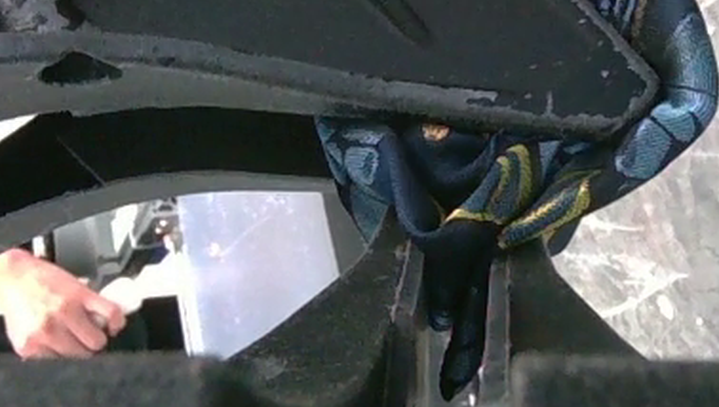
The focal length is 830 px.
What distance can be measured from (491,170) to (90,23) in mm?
59

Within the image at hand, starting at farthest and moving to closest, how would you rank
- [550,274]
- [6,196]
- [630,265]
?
1. [630,265]
2. [6,196]
3. [550,274]

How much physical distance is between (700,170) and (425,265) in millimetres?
177

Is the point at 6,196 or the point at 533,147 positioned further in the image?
the point at 6,196

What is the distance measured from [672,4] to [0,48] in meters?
0.088

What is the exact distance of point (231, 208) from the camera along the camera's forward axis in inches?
28.80

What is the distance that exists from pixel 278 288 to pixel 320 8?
0.528m

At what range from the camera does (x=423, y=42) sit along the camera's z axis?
0.391 ft

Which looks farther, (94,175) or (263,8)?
(94,175)

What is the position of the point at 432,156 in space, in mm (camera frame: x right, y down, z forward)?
(11, -7, 120)

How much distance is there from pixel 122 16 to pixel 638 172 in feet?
0.248

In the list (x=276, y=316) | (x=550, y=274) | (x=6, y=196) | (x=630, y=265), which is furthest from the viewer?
(x=276, y=316)

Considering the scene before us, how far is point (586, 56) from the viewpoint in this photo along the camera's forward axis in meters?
0.115

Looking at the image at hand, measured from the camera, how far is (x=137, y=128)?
157 millimetres

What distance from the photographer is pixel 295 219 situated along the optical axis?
591 mm

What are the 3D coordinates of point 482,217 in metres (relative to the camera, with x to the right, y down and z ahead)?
(0.017, 0.002, 0.112)

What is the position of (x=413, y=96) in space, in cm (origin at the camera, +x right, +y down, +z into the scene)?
(0.8, -1.5, 11.5)

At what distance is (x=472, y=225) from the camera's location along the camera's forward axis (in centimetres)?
11.1

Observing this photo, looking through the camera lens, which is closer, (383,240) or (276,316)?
(383,240)

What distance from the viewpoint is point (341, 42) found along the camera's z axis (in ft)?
0.393

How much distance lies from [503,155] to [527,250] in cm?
1.4

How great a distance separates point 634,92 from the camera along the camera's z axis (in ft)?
0.367

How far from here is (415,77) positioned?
0.389 feet
